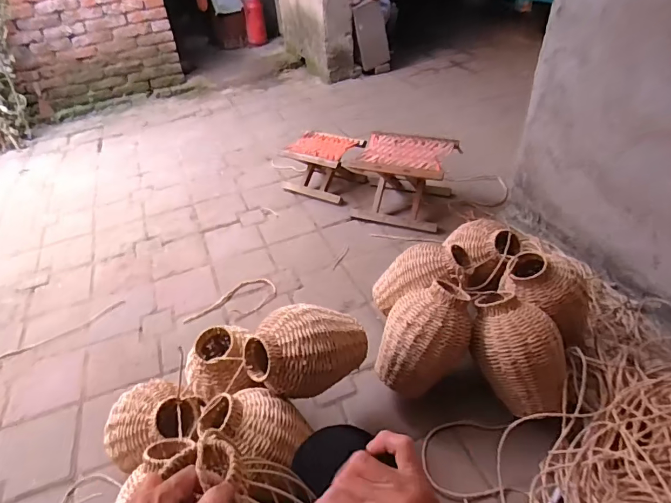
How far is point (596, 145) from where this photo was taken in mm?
1221

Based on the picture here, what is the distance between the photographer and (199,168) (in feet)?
6.800

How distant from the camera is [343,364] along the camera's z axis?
833 millimetres

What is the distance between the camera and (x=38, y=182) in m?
2.077

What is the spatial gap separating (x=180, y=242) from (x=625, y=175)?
4.652 feet

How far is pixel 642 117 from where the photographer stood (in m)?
1.087

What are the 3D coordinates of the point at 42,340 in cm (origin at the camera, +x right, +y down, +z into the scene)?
(-90.3, 27.5, 124.3)

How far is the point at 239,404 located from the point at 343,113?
209.0 centimetres

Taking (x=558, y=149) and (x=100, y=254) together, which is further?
(x=100, y=254)

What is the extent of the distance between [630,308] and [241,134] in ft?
6.311

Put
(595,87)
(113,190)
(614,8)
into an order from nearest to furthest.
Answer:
1. (614,8)
2. (595,87)
3. (113,190)

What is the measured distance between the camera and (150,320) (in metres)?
1.281

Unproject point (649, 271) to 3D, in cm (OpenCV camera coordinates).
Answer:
(83.1, 5.2, 121.0)

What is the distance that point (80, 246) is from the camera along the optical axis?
1.600m

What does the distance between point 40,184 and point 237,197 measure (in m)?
1.093

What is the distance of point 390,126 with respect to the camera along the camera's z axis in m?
2.459

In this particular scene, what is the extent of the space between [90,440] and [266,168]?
138.2 cm

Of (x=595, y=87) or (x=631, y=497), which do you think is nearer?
(x=631, y=497)

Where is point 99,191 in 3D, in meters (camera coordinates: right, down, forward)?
(-1.135, -0.286, 1.957)

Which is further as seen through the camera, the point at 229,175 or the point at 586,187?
the point at 229,175

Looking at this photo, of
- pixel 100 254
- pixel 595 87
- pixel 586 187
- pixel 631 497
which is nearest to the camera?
pixel 631 497

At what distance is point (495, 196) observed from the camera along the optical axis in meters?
1.697

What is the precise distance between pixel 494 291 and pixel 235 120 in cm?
193.8
